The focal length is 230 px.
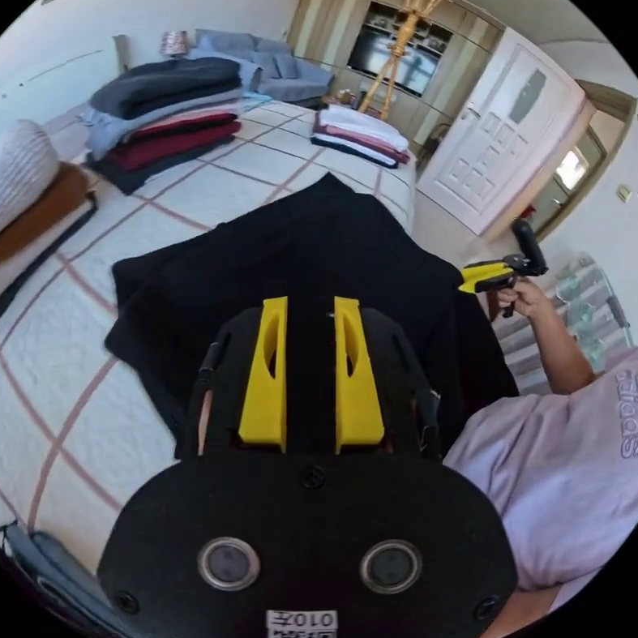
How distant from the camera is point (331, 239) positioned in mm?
353

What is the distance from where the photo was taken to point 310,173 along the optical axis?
468 mm

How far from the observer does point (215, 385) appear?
75 mm

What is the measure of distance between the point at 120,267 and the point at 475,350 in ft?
2.069

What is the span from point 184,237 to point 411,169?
0.829m

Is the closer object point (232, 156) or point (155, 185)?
point (155, 185)

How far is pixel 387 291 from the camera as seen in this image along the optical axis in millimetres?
353

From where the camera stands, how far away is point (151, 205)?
299mm

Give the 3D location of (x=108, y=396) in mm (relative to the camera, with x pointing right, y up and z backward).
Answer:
(-224, -88, -170)

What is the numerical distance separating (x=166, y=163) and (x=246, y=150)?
0.700 ft

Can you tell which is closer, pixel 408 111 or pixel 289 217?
pixel 289 217

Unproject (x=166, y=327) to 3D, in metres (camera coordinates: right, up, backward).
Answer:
(-0.168, -0.012, -0.217)

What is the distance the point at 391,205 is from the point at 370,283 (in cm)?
29.7

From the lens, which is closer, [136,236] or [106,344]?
[106,344]

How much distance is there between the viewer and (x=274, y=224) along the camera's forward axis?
1.081 ft

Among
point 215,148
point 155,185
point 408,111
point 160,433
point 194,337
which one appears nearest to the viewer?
point 160,433

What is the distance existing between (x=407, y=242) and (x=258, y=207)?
29.8cm

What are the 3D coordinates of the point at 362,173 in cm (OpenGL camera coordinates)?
(12.9, 40.4, -55.1)

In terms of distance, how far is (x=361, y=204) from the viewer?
419mm

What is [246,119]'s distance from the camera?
56.9 cm

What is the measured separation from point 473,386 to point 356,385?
42.8 cm

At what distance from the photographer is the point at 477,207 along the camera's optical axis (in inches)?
71.09

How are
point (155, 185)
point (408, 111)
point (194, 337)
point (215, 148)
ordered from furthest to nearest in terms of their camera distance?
1. point (408, 111)
2. point (215, 148)
3. point (155, 185)
4. point (194, 337)
